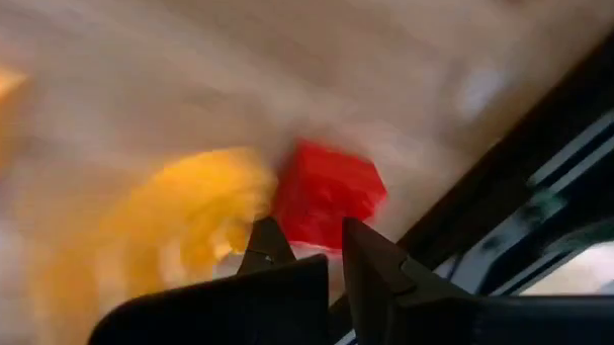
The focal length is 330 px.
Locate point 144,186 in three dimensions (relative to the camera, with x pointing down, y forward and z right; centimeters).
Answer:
(0.5, 11.7, -5.8)

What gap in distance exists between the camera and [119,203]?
12.1cm

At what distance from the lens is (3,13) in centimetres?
8.0

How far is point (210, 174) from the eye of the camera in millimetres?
119

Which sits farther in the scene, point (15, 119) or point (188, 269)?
point (188, 269)

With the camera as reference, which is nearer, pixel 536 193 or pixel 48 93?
pixel 48 93

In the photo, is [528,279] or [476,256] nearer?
[476,256]

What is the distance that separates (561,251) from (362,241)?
118 mm

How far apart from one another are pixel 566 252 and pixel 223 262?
0.517ft

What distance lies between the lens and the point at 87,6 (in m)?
0.082

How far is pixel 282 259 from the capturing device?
7.7 centimetres

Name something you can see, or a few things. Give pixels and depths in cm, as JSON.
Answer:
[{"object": "red block", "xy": [325, 196], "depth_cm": 11.2}]

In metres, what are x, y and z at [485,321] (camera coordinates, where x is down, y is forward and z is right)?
(0.016, 0.035, 0.019)

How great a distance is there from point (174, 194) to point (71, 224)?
4.0cm

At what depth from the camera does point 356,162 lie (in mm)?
121

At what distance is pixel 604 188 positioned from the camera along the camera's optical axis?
0.124 m

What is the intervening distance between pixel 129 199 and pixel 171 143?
1.18 inches

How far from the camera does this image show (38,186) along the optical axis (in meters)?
0.111
